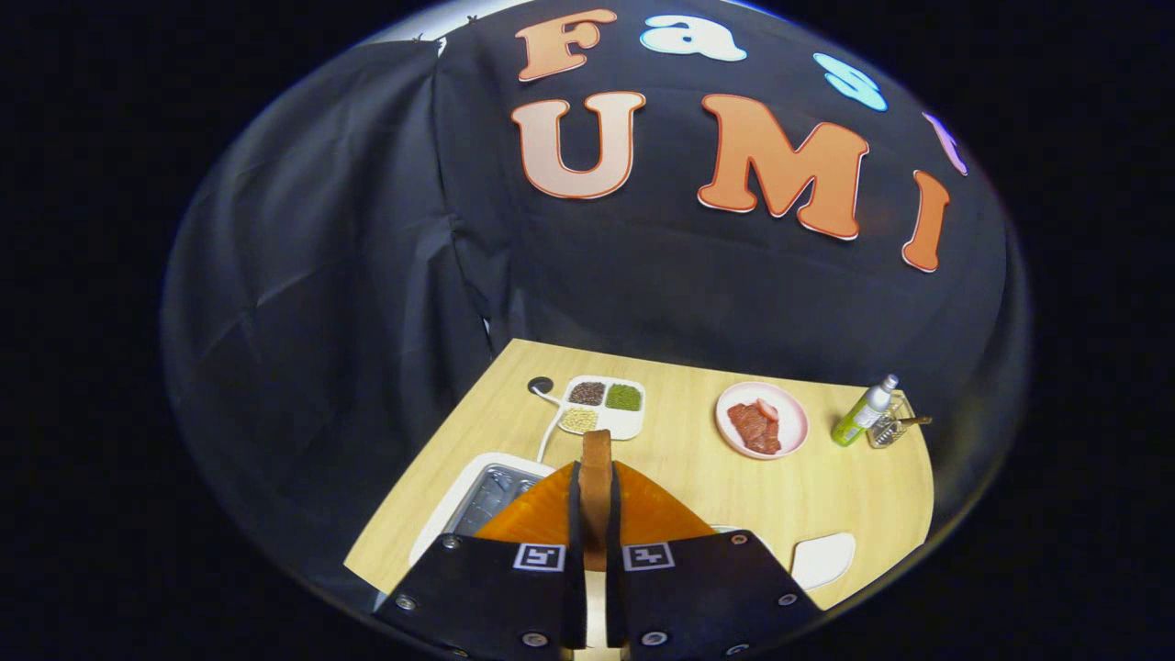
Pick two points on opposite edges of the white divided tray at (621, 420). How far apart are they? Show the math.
Real span ≈ 15.2 cm
Opposite edges: (563, 400), (644, 414)
Span in pixels = √((644 − 563)² + (414 − 400)²) = 82 px
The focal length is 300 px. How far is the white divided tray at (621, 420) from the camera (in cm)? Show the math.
Distance from the camera = focal length × real span ÷ span in pixels = 300 × 15.2 ÷ 82 = 55.6 cm
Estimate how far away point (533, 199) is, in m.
0.66
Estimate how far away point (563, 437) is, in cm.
49.6
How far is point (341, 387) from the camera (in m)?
0.56
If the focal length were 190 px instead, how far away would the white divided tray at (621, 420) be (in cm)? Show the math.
Distance from the camera = focal length × real span ÷ span in pixels = 190 × 15.2 ÷ 82 = 35.2 cm
